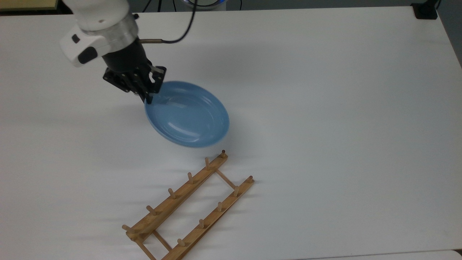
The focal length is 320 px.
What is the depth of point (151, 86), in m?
0.657
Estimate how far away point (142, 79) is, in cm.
64.4
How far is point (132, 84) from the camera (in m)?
0.652
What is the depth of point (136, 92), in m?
0.681
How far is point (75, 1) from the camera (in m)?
0.460
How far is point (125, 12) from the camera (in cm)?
51.9
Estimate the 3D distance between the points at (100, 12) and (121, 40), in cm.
5.7
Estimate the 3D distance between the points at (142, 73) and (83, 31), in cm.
13.7
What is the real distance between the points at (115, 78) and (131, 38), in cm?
13.9
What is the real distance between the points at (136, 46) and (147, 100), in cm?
15.5
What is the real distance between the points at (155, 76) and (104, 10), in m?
0.173
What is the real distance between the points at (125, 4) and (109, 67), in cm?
12.5
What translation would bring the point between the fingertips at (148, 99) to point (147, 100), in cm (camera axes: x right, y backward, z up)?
0.1, 1.7, -0.3
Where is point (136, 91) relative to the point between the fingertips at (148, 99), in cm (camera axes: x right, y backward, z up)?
-1.4, 4.2, 1.3
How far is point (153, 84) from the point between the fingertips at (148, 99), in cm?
7.6
